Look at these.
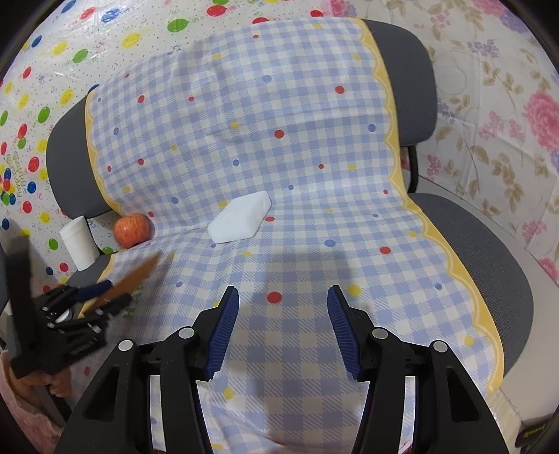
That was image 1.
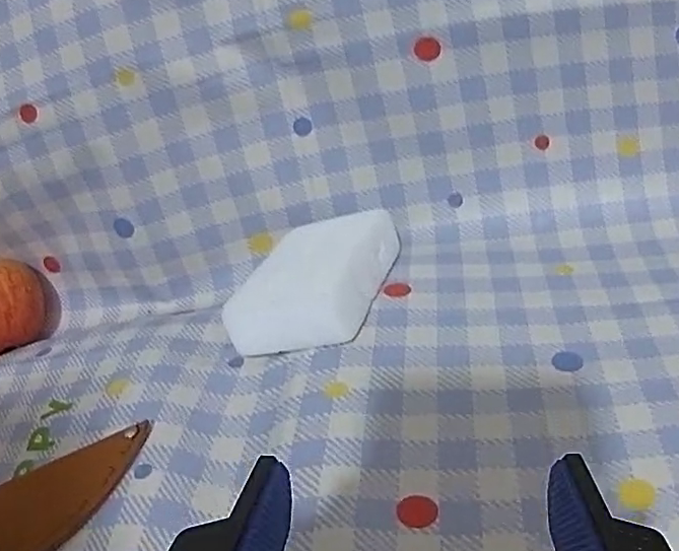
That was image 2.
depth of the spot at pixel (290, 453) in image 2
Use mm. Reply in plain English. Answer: The distance from the camera to the spot at pixel (290, 453) in image 2 is 253 millimetres.
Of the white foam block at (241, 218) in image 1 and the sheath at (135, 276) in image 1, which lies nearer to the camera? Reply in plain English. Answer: Depth-wise, of the white foam block at (241, 218) in image 1 and the sheath at (135, 276) in image 1, the nearer is the sheath.
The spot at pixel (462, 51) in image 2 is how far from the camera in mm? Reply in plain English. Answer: The estimated depth of the spot at pixel (462, 51) in image 2 from the camera is 343 millimetres.
